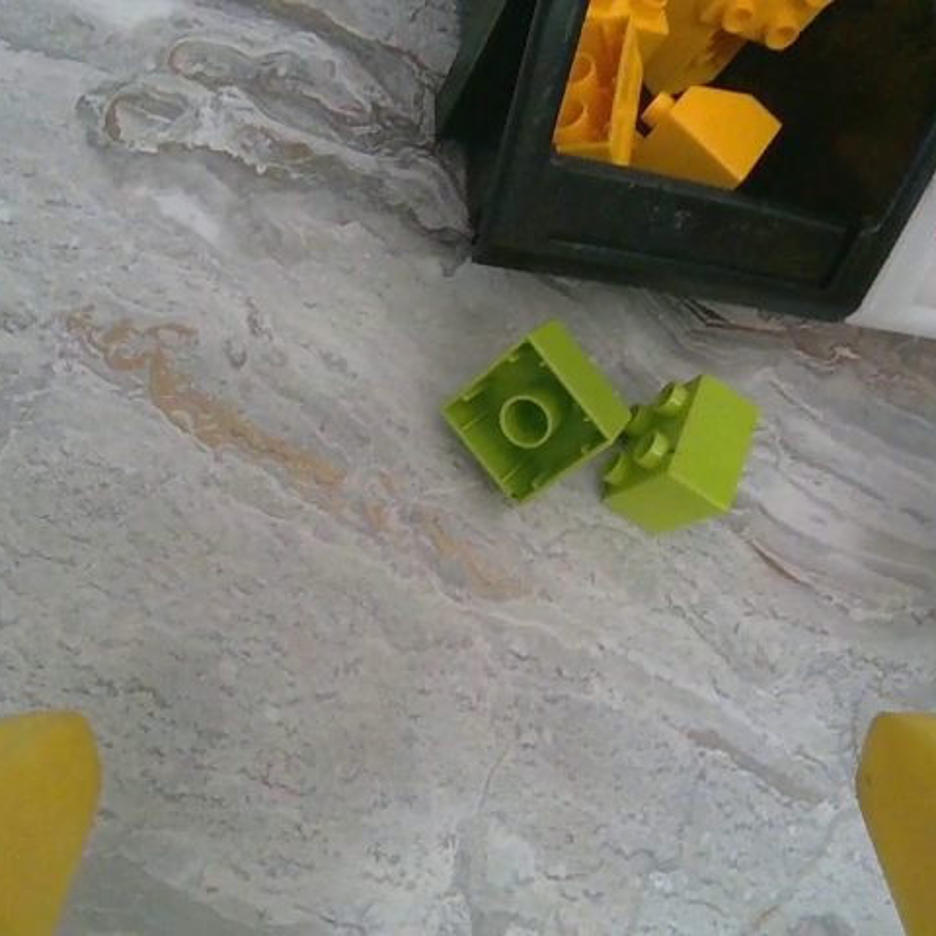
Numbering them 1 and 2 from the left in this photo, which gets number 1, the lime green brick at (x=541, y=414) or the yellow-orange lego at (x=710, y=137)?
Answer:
the lime green brick
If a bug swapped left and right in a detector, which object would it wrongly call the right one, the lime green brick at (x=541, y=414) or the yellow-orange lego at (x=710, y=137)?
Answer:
the lime green brick
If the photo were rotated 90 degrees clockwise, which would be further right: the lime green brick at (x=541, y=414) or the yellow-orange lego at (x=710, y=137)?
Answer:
the yellow-orange lego
